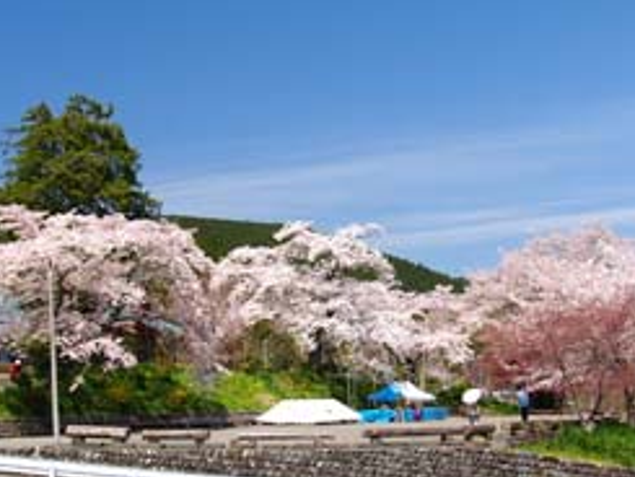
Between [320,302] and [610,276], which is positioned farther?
[320,302]

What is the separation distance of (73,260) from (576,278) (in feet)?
50.7

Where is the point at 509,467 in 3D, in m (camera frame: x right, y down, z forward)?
(4.68, 5.63, 25.34)

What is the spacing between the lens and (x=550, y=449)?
2766 cm

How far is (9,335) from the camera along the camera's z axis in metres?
31.4

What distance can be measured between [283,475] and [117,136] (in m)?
21.9

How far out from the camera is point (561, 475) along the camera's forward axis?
25876mm

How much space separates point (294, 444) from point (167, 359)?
11.2 m

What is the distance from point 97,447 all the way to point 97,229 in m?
10.3

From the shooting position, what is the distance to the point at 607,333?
32.4m

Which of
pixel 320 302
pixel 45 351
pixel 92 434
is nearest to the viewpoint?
pixel 92 434

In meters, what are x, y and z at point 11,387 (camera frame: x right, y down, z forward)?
(-8.97, 4.34, 29.37)

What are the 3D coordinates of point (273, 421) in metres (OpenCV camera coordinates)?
(-1.19, 4.95, 27.63)

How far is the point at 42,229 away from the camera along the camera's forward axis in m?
33.2

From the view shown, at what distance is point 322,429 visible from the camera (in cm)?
3134

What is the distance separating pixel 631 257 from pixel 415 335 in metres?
8.76

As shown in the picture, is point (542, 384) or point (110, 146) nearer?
point (542, 384)

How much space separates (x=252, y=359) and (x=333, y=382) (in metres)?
3.41

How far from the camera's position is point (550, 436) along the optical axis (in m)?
28.7

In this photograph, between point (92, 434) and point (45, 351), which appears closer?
point (92, 434)

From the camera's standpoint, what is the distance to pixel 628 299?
105 feet

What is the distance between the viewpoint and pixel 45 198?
128 feet

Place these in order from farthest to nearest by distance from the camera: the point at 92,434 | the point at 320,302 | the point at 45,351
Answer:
1. the point at 320,302
2. the point at 45,351
3. the point at 92,434
